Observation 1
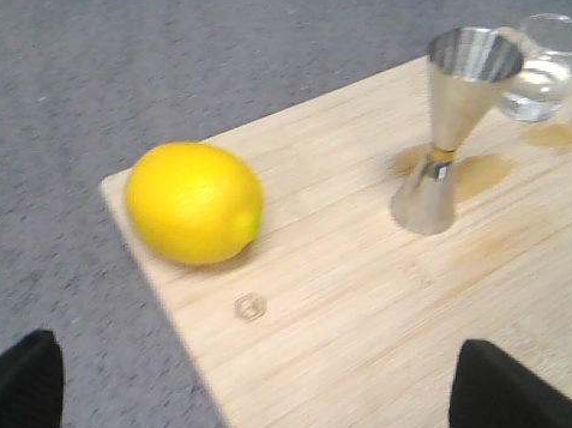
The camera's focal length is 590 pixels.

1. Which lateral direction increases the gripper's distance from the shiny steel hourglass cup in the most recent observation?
left
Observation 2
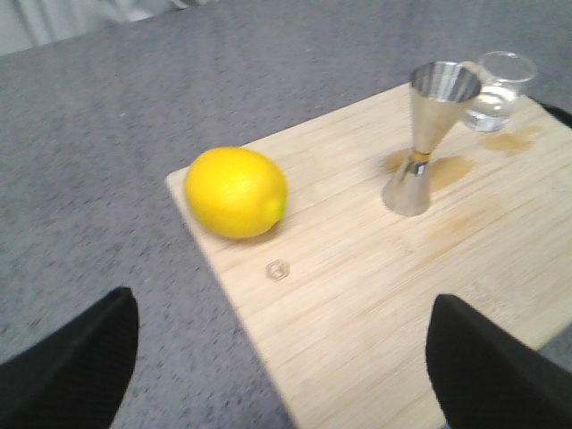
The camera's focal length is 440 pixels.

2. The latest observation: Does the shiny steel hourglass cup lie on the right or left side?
right
